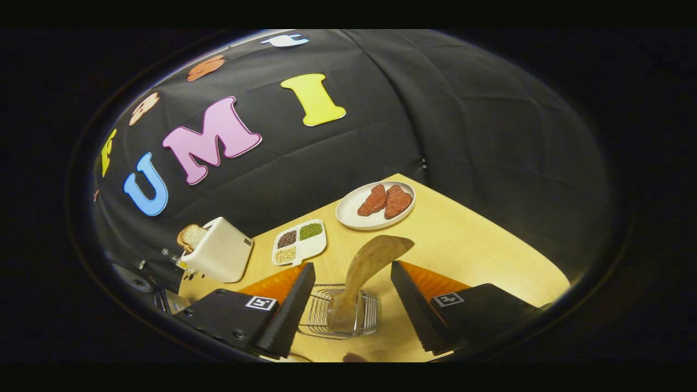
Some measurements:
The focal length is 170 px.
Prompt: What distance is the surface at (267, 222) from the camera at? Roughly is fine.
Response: 55 centimetres

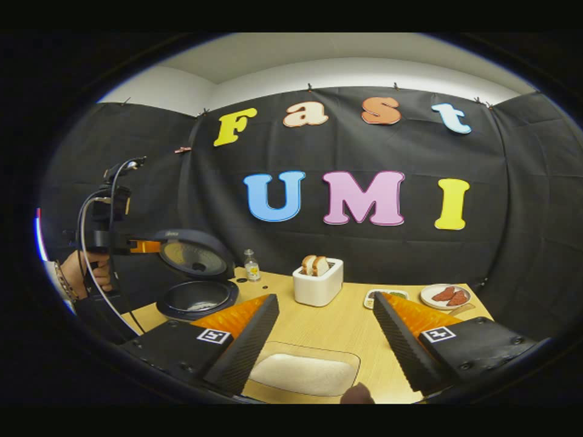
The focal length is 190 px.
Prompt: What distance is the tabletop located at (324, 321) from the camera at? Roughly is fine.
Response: 48 centimetres

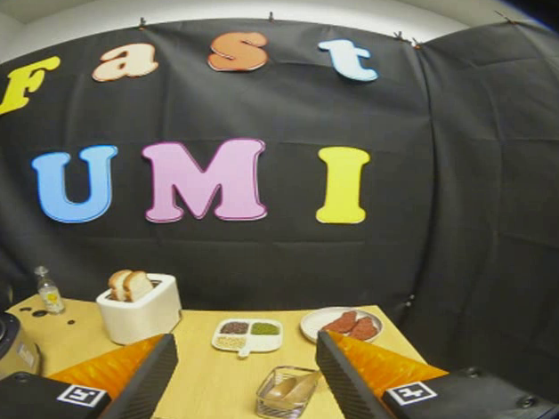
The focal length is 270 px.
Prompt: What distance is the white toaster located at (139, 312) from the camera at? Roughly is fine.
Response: 44 centimetres

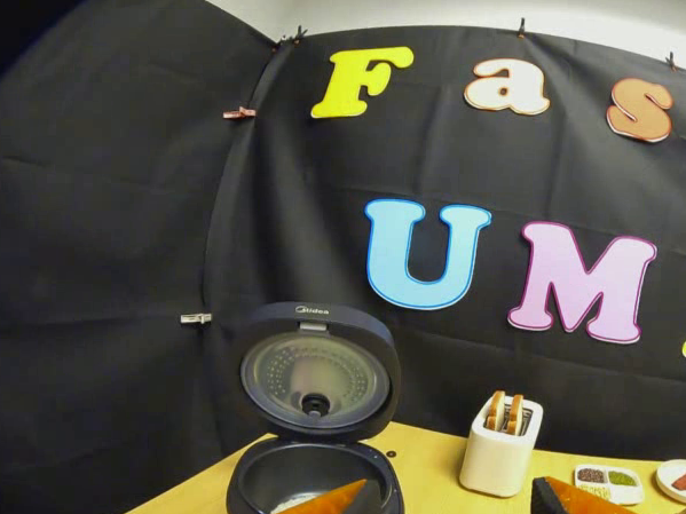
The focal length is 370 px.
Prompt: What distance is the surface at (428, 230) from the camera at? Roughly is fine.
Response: 96 centimetres

